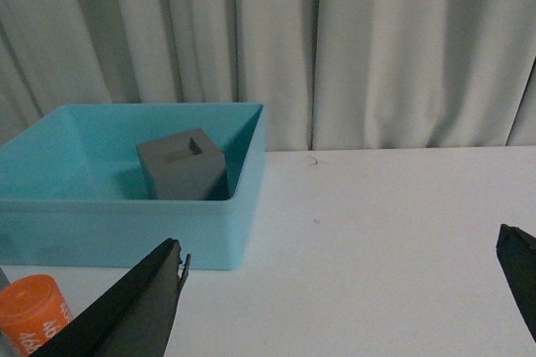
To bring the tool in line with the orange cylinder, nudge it left.
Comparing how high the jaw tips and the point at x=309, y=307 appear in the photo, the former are higher.
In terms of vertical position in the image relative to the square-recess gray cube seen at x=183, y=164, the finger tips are further down.
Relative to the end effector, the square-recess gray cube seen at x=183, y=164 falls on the left.
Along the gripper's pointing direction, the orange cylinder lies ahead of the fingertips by 12.3cm.
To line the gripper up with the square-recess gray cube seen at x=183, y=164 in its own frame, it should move 14.0cm left and 17.9cm down.
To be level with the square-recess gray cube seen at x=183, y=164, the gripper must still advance 32.8cm.
